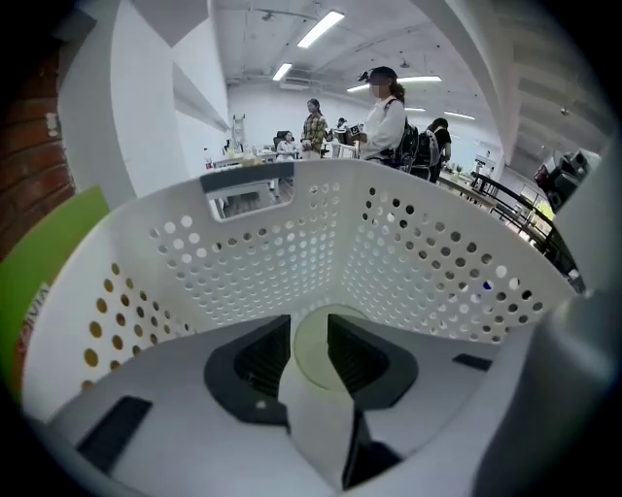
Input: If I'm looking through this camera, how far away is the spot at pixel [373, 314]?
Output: 20.2 centimeters
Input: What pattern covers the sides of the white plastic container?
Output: Rows of round holes
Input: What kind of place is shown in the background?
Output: An indoor workspace with white walls
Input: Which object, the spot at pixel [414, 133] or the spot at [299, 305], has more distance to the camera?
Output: the spot at pixel [414, 133]
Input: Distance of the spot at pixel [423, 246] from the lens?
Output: 12.2 centimeters
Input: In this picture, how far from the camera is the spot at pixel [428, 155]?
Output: 119.9 centimeters
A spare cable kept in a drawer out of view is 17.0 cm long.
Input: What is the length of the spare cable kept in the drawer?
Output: 17.0 cm
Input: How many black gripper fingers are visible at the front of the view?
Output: There are two black gripper fingers.
